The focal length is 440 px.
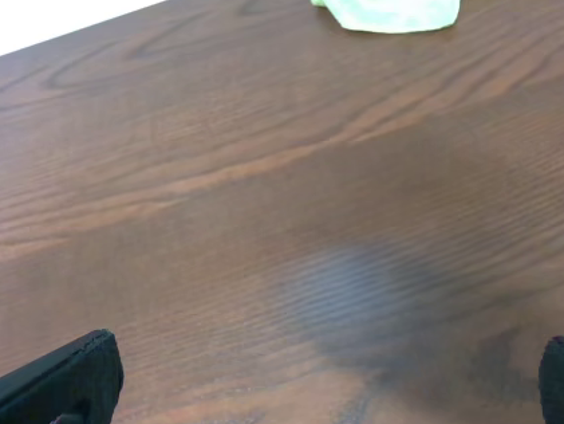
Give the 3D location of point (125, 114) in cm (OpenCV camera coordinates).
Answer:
(-15.9, -10.0, 46.2)

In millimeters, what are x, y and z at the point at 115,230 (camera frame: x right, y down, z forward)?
(-135, 15, 372)

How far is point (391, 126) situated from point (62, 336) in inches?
11.68

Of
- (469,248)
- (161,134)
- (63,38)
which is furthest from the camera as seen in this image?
(63,38)

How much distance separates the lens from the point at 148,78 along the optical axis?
19.32 inches

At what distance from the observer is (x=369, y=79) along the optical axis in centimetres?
39.7

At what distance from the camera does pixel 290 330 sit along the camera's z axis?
11.04 inches

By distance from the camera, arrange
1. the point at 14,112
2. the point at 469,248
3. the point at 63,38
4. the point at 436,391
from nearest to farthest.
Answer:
the point at 436,391 → the point at 469,248 → the point at 14,112 → the point at 63,38

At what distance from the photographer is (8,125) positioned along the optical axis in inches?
19.91

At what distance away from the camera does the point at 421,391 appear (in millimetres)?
238

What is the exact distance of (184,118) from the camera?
0.433 metres

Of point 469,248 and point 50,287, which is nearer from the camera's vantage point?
point 469,248

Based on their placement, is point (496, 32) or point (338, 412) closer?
point (338, 412)

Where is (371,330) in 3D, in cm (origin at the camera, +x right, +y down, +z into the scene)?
(5.6, 7.3, 26.5)

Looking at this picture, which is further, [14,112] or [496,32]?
[14,112]

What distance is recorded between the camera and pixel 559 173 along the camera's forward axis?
290 millimetres

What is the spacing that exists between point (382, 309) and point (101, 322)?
200mm

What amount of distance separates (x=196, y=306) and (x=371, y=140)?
0.188 m

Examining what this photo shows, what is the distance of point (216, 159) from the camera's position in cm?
38.9

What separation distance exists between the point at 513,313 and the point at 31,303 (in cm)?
34.5

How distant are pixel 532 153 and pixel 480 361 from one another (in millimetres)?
163

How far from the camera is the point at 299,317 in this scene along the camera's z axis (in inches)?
11.18

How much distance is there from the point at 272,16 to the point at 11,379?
0.496m
